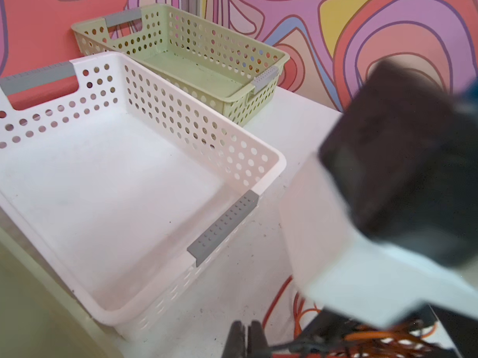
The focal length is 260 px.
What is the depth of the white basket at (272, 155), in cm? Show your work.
Physical size ≈ 21.8 cm
Opposite edges: (20, 231), (181, 89)
Apparent size = √((181 - 20)² + (231 - 89)²) = 215 px
Distance = focal length · physical size / apparent size = 260 · 21.8 / 215 = 26.4 cm
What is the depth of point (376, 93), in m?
0.054
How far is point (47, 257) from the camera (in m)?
0.169
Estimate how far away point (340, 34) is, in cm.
50.6
